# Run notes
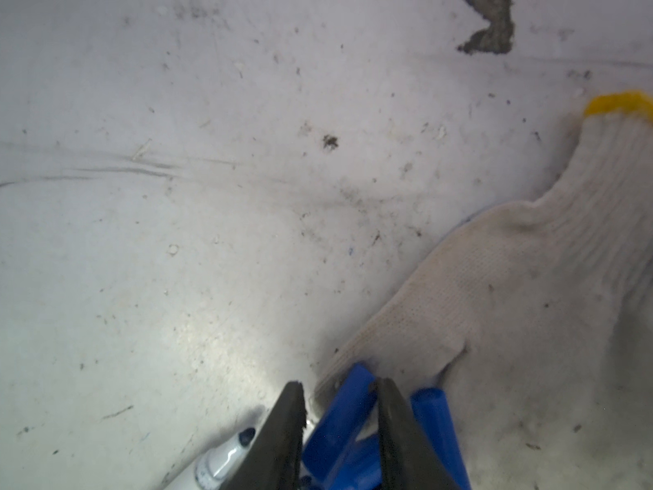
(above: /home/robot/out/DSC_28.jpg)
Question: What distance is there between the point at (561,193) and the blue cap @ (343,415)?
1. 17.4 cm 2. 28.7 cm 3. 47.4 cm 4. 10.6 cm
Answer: 4

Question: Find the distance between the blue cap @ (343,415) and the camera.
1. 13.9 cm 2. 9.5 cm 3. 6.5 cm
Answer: 2

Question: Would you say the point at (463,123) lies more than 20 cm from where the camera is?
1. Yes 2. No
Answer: 2

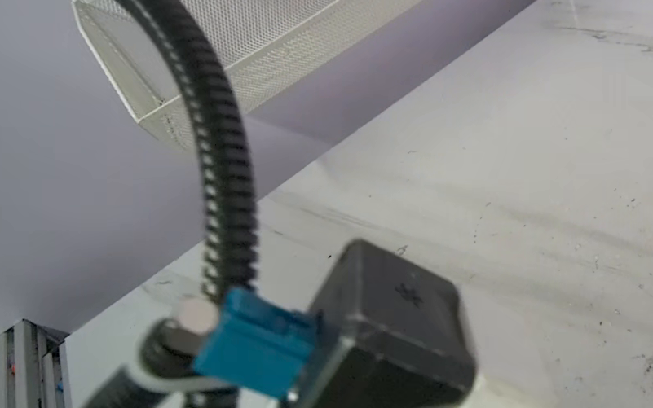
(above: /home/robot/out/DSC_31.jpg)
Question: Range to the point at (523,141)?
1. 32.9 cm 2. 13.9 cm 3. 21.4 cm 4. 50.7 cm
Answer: 4

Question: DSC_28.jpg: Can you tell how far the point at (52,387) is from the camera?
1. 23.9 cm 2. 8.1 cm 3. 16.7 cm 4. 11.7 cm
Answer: 4

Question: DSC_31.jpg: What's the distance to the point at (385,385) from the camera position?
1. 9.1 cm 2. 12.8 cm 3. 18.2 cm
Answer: 1

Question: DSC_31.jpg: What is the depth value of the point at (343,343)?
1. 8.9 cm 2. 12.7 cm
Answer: 1

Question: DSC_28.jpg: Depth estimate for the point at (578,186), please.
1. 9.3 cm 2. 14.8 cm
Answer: 1

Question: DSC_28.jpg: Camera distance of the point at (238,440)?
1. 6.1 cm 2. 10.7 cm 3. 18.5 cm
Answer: 2

